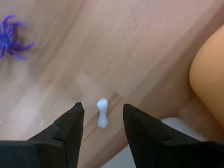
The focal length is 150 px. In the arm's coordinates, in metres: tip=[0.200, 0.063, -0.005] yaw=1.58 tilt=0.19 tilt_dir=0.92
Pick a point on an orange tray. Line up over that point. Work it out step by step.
Orange tray: at (216, 88)
Spot straight below the gripper: (102, 105)
Offset right in the picture: about 0.065 m
Offset up in the picture: about 0.023 m
Picture right, in the arm's axes = (cos(yaw), sin(yaw)) = (cos(1.58), sin(1.58)) = (-0.009, 1.000)
Picture up, in the arm's axes = (-sin(yaw), cos(yaw)) = (-1.000, -0.009)
Move = offset right * picture right + offset up * picture up = 0.065 * (-0.009, 1.000) + 0.023 * (-1.000, -0.009) = (-0.024, 0.065) m
Goal = tip + move = (0.200, 0.063) + (-0.024, 0.065) = (0.176, 0.128) m
Length of the move = sqrt((-0.024)^2 + 0.065^2) = 0.069 m
Lined up before moving (within 0.02 m)? 0.069 >= 0.02, so no
